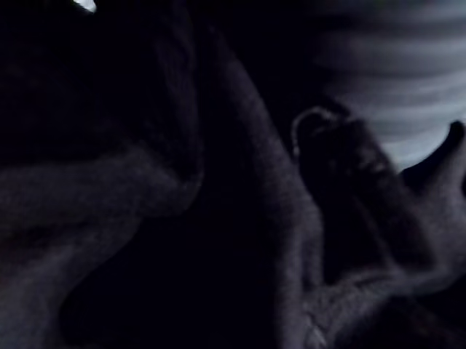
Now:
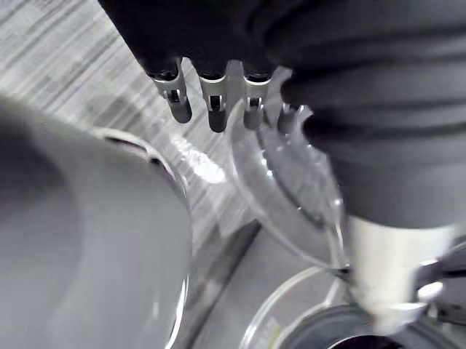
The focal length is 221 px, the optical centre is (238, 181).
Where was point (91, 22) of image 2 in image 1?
out of view
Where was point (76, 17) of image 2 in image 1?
out of view
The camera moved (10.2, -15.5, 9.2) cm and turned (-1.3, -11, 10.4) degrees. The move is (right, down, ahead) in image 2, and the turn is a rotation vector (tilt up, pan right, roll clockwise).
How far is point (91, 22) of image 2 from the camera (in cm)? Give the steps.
In image 1: out of view, so can't triangulate
Depth ≈ 54.3 cm
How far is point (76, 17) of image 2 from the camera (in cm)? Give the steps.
In image 1: out of view, so can't triangulate
Depth ≈ 53.2 cm
